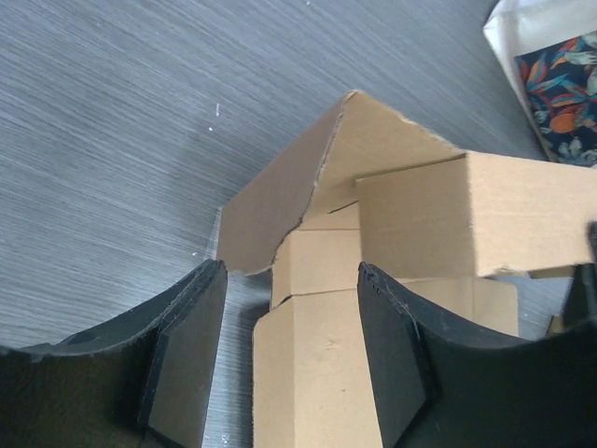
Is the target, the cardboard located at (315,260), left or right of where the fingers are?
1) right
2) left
1)
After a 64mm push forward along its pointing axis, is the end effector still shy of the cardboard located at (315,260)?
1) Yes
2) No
1)
